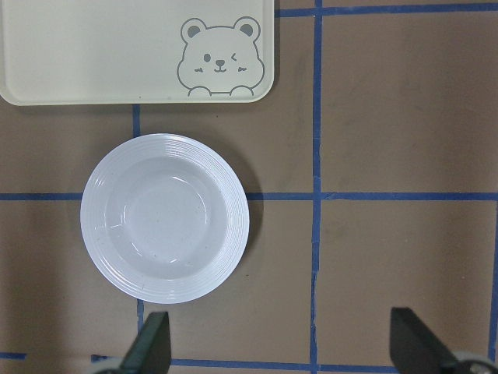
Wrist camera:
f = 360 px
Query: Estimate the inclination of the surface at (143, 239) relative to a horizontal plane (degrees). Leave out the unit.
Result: 12
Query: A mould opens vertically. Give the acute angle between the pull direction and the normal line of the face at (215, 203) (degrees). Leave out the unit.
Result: 35
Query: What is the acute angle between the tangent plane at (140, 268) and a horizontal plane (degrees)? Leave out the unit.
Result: 31
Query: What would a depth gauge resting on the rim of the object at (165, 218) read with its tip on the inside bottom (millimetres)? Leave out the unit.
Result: 28
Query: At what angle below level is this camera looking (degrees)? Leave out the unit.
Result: 83
